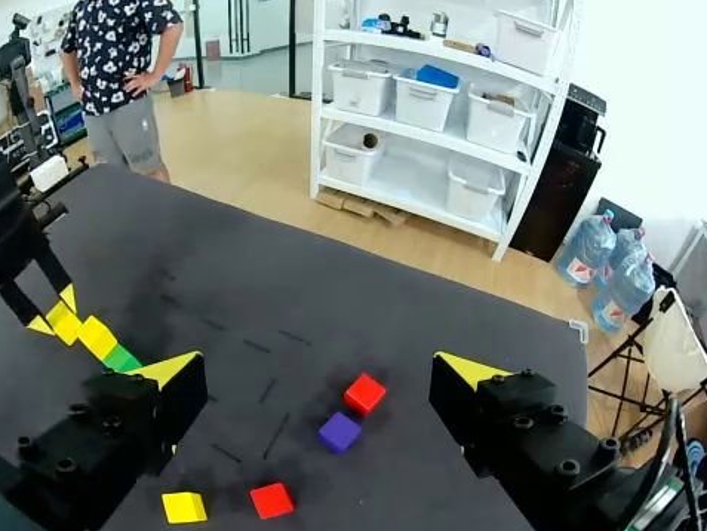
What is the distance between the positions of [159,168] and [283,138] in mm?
1338

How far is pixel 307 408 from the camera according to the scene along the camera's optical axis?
30.8cm

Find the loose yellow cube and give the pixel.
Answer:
(183, 505)

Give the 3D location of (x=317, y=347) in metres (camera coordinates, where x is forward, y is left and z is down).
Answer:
(0.362, 0.041, 0.098)

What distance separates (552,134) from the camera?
1038 millimetres

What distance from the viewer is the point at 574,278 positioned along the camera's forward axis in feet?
4.683

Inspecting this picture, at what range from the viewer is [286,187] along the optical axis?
6.059 feet

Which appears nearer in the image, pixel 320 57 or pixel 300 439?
pixel 300 439

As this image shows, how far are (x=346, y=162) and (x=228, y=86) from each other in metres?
2.744

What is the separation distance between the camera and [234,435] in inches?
10.77

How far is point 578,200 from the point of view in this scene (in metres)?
1.286

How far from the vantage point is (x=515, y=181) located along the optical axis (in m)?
1.499

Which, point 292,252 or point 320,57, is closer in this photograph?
point 292,252

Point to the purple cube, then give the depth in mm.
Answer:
[340,433], 265 mm

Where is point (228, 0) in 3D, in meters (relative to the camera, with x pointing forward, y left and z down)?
(2.376, 1.349, -2.984)

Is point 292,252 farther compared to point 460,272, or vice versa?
point 460,272

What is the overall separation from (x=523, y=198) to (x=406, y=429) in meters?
1.354

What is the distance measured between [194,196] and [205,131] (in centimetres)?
230.6

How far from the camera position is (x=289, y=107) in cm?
282.3
